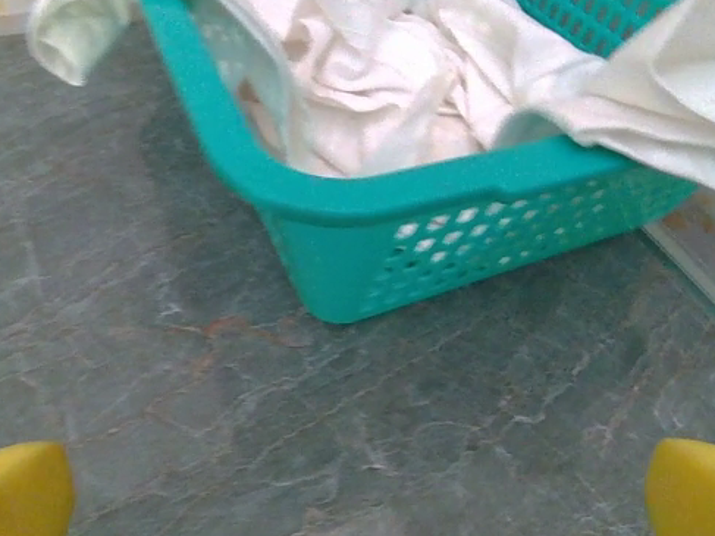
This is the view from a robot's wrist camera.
The surface at (661,329) has a depth from the camera of 10 inches.
The camera is separated from the surface at (131,106) by 12 inches.
From the viewpoint of this photo, the surface at (235,171) is 5 inches away.
